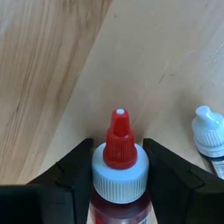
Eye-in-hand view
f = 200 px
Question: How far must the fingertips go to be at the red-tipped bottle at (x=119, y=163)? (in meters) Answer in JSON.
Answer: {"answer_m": 0.03}

